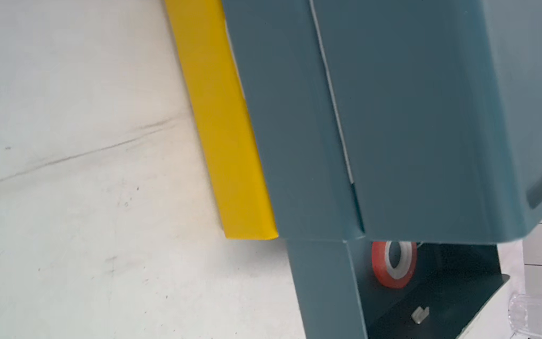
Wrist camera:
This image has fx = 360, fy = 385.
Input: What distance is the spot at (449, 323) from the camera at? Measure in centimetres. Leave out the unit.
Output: 25.6
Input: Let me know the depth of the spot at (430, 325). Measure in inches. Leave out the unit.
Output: 10.2
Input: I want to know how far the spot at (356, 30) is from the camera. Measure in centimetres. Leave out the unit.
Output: 15.3
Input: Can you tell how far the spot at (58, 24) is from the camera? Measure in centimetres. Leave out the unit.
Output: 24.9
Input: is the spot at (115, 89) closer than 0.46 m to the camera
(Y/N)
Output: Y
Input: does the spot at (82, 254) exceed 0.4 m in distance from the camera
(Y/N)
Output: N
